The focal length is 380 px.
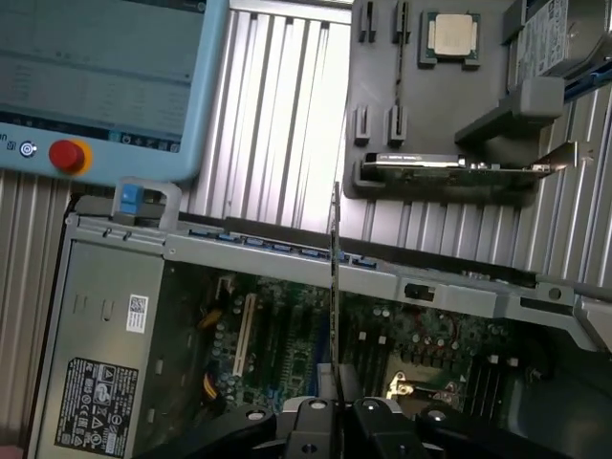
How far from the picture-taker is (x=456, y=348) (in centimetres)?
39.2

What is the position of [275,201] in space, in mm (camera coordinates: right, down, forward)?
(-32, -36, 417)

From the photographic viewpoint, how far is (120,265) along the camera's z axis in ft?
0.844

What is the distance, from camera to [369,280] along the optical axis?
0.813 ft

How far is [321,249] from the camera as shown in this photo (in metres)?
0.406

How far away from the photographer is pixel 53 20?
39.6 cm

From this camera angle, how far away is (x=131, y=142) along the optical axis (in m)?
0.390

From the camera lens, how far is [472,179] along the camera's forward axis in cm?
34.5

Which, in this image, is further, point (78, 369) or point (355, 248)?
point (355, 248)

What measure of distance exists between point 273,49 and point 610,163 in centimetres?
39.2

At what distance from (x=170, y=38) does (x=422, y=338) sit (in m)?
0.411

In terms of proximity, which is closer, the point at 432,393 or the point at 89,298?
the point at 89,298

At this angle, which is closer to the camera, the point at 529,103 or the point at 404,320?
the point at 529,103

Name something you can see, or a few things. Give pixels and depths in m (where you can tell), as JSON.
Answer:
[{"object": "teach pendant", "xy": [97, 76], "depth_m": 0.393}, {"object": "grey holder", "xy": [383, 86], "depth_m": 0.405}, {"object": "card", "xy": [449, 168], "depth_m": 0.326}, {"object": "ram", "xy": [336, 286]}, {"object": "CPU", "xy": [455, 34], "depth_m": 0.388}]

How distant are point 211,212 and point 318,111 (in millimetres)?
163

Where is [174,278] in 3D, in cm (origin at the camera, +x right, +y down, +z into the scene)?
(-9.8, 3.4, 28.1)

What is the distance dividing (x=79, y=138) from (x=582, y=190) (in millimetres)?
542

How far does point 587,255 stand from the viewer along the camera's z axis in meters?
0.408
